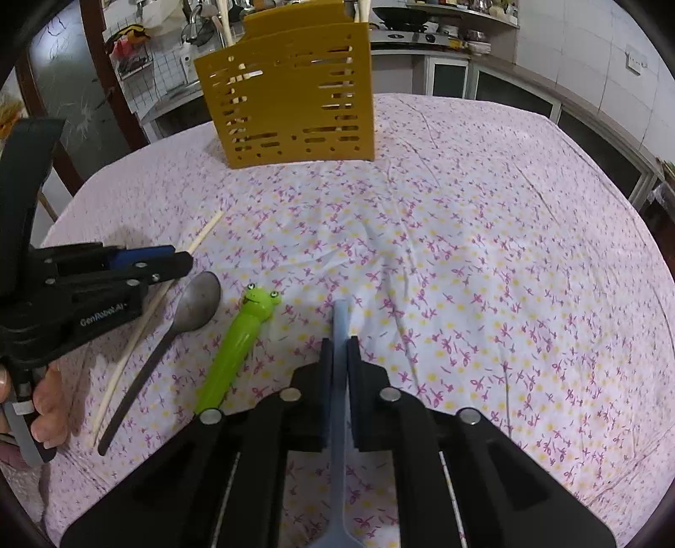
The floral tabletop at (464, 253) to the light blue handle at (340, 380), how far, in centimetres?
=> 10.8 cm.
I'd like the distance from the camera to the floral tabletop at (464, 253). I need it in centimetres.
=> 15.1 cm.
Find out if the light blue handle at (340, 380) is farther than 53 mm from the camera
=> Yes.
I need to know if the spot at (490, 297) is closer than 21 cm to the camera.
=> Yes.
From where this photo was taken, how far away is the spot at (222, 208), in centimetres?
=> 20.2 cm.
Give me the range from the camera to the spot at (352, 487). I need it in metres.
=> 0.088 m.
